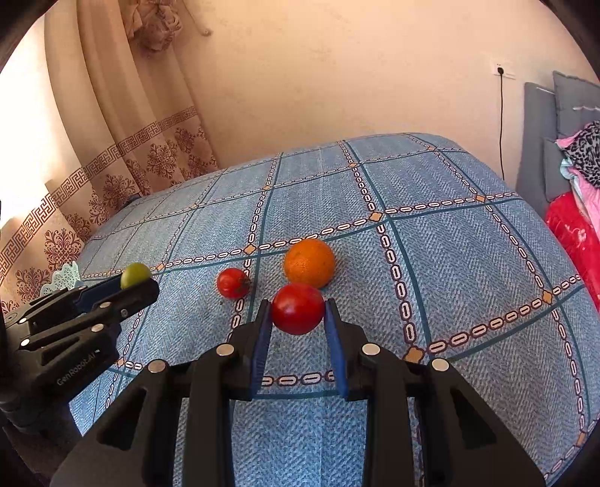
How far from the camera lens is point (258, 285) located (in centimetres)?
19.2

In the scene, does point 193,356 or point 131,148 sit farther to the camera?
point 131,148

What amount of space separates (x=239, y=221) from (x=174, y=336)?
0.493 feet

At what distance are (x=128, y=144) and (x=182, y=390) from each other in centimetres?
79.6

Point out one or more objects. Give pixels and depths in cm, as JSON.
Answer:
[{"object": "smaller red tomato", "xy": [233, 283], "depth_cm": 17.6}]

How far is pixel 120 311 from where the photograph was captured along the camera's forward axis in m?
0.103

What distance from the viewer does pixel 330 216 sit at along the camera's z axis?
0.226 metres

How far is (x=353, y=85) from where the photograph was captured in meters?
0.775

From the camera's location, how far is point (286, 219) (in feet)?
0.808

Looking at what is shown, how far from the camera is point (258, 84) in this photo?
804 mm

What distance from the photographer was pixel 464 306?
0.120m

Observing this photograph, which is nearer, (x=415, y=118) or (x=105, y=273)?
(x=105, y=273)

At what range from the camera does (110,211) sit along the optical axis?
50.7 cm

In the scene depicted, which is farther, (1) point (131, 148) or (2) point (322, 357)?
(1) point (131, 148)

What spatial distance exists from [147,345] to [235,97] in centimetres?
102.3

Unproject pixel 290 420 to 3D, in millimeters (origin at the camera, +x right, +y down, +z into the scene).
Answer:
(-4, 101, 106)

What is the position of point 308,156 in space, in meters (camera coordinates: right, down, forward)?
(0.017, -0.158, 0.381)

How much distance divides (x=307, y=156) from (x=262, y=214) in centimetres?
17.5
